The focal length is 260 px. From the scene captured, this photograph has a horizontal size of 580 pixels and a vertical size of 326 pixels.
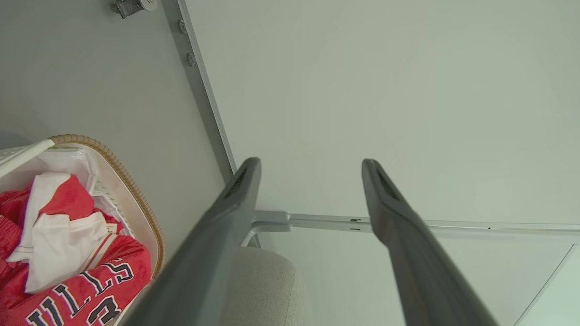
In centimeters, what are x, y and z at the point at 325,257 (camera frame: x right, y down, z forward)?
(15.0, 39.5, 106.7)

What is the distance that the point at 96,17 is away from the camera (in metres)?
0.470

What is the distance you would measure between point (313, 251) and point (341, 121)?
61.3 cm

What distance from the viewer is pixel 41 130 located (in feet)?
1.308

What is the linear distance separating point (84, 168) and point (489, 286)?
132.1cm

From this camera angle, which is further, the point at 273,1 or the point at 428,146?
the point at 428,146

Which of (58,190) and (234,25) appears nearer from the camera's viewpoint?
(58,190)

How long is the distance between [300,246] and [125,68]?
85.4 cm

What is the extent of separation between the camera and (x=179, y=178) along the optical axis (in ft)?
2.361

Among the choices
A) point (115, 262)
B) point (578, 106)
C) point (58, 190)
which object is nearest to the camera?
point (58, 190)

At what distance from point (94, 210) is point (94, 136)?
6.23 inches

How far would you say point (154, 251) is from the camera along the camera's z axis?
459mm

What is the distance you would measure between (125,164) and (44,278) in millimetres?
289

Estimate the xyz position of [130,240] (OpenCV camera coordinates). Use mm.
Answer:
(-255, 125, 419)

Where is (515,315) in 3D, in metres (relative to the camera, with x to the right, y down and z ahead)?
(0.998, 0.681, 1.041)

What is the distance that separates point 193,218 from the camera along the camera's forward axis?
77.7cm

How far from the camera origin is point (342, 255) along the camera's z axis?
40.74 inches

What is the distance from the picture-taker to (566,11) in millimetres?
420

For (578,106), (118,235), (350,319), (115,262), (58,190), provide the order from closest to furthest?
(58,190) → (115,262) → (118,235) → (578,106) → (350,319)

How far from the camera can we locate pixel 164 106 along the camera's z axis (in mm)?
652

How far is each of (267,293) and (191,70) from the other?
65.0 cm

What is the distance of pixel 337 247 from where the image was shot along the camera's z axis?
101.4 cm

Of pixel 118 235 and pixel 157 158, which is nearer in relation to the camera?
pixel 118 235
